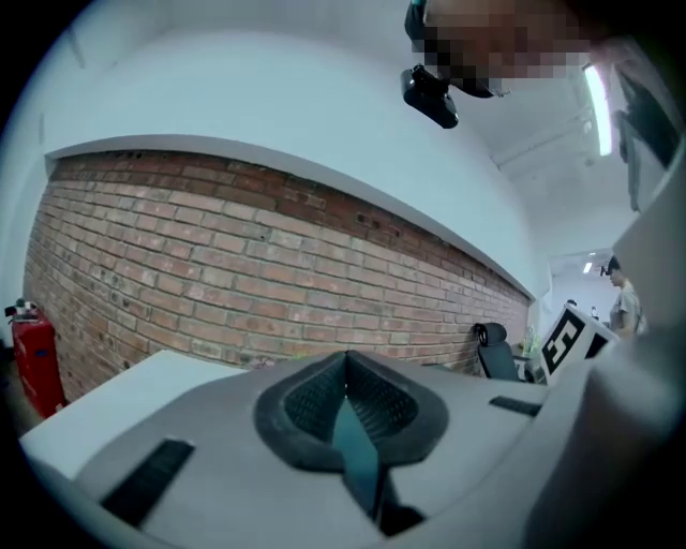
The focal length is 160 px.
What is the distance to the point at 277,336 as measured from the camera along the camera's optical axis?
0.48 meters

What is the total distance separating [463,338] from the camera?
0.85 meters

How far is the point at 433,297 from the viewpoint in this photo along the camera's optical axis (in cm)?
75.9

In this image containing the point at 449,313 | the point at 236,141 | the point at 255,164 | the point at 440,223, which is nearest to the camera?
the point at 236,141

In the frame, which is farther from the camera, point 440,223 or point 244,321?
point 440,223

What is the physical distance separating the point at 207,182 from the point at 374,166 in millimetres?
607

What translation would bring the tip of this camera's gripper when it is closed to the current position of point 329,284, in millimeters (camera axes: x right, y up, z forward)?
(-60, 15, 457)

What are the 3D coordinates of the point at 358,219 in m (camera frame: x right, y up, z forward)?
(0.057, 0.221, 0.634)

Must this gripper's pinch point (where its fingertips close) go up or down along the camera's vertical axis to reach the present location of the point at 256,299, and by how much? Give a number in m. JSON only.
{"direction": "down", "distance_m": 0.029}

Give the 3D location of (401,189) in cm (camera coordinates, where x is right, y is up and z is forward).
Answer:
(21.8, 32.4, 55.8)

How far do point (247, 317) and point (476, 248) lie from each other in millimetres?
1127

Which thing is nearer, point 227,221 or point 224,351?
point 224,351

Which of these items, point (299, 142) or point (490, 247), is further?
point (490, 247)

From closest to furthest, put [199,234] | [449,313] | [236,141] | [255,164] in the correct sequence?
[236,141], [199,234], [255,164], [449,313]

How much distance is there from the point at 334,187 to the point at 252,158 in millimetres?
305

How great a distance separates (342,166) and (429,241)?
0.58 meters

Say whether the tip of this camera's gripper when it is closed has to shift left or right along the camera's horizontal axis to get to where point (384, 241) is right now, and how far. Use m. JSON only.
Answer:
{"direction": "right", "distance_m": 0.162}

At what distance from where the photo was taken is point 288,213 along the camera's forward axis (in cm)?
53.2

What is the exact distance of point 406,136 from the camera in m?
0.62

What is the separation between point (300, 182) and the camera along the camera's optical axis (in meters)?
0.56

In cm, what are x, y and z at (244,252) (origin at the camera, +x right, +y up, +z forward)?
(-32.0, 6.9, 47.1)

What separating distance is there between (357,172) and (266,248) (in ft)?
1.30

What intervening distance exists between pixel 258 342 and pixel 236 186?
1.779 feet

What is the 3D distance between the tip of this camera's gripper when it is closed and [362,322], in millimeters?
512

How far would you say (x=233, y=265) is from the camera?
1.488 ft

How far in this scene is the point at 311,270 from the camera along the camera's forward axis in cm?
54.7

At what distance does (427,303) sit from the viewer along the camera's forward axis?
2.421ft
